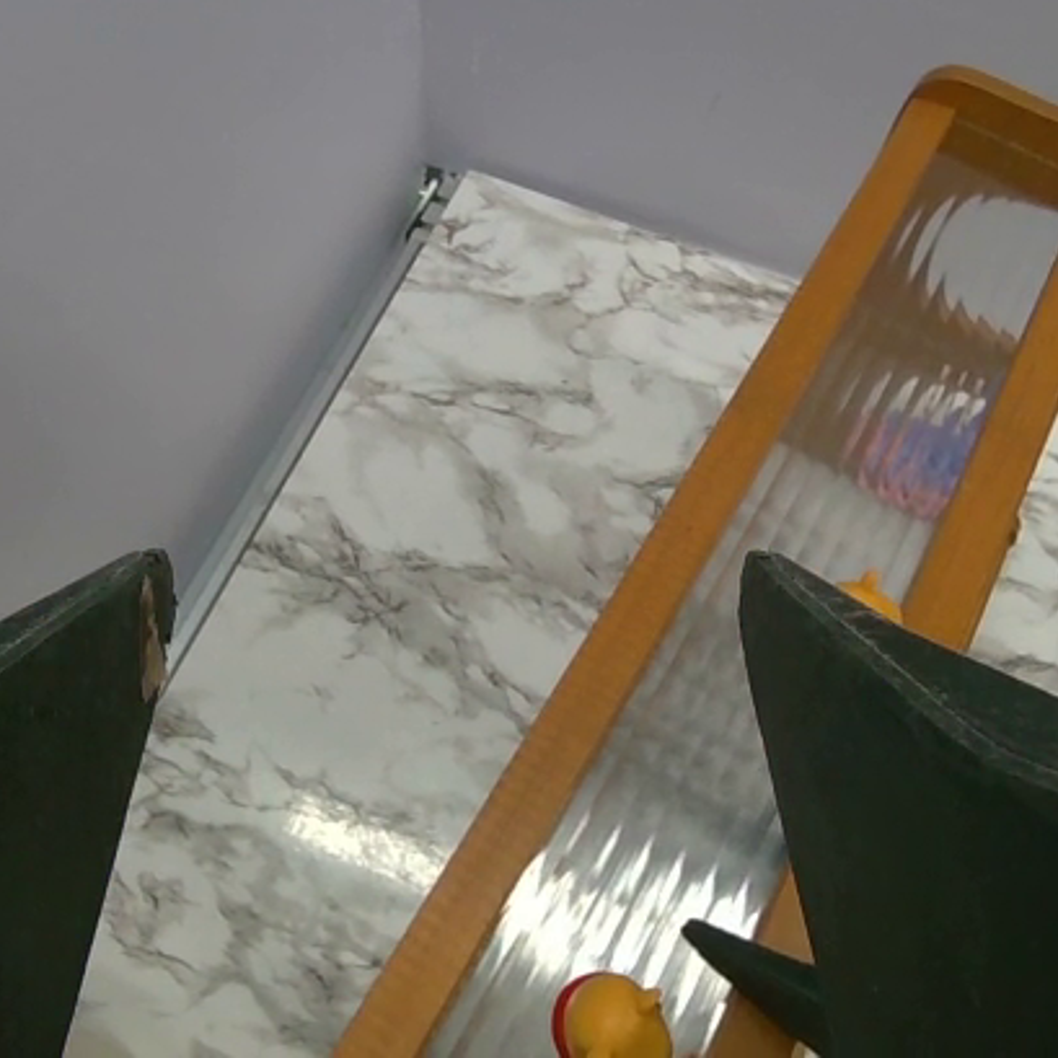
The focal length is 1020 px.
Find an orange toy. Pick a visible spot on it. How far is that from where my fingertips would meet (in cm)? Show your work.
Where the fingertips would meet: at (452, 577), depth ≈ 14.9 cm
Orange toy: at (606, 1017), depth ≈ 23.8 cm
Forward = object depth - fingertip depth = 23.8 - 14.9 = 8.9 cm
Right of the fingertips ≈ 3.3 cm
Down from the fingertips ≈ 11.6 cm
Straight-line distance = √(forward² + right² + down²) = √(8.9² + 3.3² + 11.6²) = 15.0 cm
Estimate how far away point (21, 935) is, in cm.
10.4
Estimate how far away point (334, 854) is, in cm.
56.1
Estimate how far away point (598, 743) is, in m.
0.310
